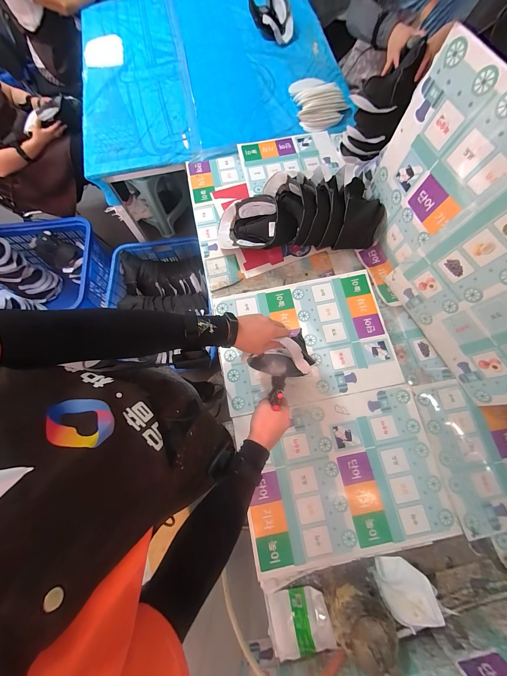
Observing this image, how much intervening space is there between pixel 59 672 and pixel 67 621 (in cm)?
2.5

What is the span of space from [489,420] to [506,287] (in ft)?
1.331

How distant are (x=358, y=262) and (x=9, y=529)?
38.28 inches

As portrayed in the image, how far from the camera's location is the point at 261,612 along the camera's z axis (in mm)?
711

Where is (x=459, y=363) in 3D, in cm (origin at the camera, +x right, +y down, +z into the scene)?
(60.6, 7.6, 72.5)

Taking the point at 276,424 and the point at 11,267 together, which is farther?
the point at 11,267

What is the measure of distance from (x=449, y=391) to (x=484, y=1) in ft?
3.122

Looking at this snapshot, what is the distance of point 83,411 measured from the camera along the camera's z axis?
0.307 metres

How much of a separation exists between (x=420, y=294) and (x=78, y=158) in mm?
1659

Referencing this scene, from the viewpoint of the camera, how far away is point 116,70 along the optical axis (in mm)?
1163

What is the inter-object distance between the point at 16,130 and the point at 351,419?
1918 millimetres

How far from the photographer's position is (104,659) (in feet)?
0.627

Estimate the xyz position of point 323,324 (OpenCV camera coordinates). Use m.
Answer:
(0.229, -0.044, 0.806)

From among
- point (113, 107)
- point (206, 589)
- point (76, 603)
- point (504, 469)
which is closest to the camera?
point (76, 603)

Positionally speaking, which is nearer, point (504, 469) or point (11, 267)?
point (504, 469)

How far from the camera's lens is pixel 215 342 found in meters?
0.474

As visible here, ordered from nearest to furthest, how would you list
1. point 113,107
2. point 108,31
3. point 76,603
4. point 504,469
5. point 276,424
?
point 76,603, point 276,424, point 504,469, point 113,107, point 108,31

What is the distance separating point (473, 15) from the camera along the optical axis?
58.1 cm

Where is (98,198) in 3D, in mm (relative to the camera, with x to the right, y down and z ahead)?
(-1250, -1122, 1991)

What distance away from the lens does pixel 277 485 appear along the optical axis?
2.222 ft

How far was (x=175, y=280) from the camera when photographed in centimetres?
140.4

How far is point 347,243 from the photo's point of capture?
84.7cm

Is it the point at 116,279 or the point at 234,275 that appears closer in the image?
the point at 234,275
